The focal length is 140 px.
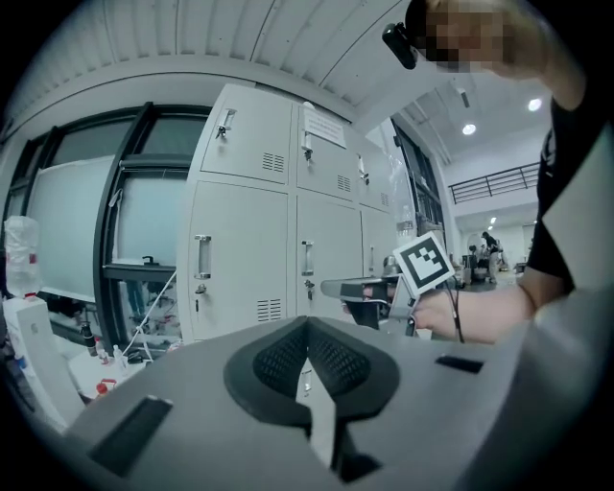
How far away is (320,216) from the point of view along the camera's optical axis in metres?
0.489

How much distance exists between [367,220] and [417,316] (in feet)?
1.649

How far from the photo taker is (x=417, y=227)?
5.959ft

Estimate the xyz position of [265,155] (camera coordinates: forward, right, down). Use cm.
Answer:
(41.3, -13.0, -28.7)

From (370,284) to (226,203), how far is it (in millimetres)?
382

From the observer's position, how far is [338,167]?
1.820ft

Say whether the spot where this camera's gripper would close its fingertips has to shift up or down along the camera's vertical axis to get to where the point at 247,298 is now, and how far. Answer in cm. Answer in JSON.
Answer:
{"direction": "down", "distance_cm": 9.0}

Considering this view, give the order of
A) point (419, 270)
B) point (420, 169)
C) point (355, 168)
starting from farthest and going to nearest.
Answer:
1. point (420, 169)
2. point (355, 168)
3. point (419, 270)

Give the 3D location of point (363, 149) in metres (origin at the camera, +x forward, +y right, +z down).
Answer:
(0.661, 0.305, -0.513)

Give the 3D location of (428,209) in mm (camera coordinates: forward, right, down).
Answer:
(3016, 3143, -914)

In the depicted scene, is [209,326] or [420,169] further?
[420,169]

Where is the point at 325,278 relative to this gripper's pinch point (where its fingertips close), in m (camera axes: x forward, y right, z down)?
(0.366, 0.059, 0.059)

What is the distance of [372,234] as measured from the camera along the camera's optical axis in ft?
2.008

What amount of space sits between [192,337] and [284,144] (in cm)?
65.3

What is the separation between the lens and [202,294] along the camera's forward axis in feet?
1.008

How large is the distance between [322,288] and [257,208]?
0.946 ft

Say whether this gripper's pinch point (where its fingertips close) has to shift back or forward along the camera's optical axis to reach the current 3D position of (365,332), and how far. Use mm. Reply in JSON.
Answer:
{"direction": "back", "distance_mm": 32}

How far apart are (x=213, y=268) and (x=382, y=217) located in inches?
28.60

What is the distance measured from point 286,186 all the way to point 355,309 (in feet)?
1.282

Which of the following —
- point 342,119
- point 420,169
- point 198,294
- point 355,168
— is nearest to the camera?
point 198,294

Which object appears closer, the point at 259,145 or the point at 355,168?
the point at 259,145

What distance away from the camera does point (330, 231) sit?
50.2 cm

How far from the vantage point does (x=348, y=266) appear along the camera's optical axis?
0.528 meters

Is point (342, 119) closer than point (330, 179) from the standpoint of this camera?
No

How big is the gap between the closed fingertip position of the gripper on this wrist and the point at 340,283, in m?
0.114

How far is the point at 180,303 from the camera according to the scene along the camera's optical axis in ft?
0.910

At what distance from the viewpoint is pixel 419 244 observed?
16.0 centimetres
